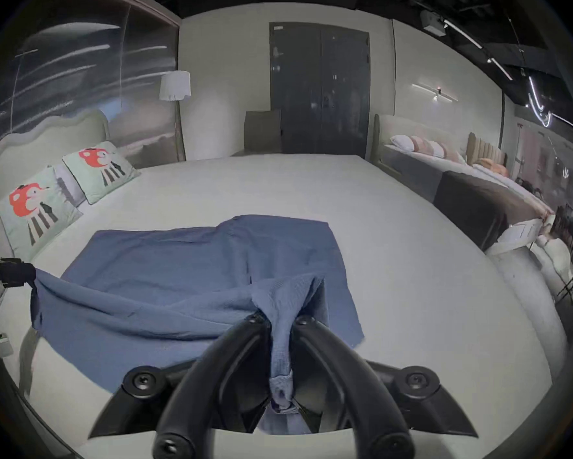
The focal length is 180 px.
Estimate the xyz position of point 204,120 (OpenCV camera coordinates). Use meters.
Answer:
(-1.173, -1.550, 2.169)

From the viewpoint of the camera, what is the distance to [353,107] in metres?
2.19

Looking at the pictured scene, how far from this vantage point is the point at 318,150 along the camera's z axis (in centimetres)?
256.2

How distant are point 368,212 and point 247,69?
8.748 ft

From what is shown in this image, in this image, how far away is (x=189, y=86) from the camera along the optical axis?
1471mm

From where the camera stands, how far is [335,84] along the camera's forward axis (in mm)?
2013

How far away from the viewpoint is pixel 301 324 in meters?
0.09

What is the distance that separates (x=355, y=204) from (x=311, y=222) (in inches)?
7.28

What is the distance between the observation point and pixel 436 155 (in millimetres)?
1905

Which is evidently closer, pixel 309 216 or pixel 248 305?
pixel 248 305

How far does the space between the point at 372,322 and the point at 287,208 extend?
327 mm

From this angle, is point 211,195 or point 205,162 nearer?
point 211,195

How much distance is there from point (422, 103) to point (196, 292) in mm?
3648

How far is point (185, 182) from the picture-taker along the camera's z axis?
69.2cm

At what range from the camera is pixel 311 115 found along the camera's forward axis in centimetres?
227.5

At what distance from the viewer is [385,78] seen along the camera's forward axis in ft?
6.18

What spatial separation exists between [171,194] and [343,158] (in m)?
0.92

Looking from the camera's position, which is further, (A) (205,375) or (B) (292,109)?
(B) (292,109)

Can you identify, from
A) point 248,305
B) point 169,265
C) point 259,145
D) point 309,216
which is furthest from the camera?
point 259,145

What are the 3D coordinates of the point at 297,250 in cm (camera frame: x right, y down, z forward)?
(1.7, 3.3, 28.1)

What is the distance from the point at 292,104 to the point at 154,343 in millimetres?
2765

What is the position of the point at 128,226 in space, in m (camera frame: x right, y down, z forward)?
(-0.446, -0.008, 0.396)

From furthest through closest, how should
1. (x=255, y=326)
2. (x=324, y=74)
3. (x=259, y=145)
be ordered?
(x=324, y=74), (x=259, y=145), (x=255, y=326)
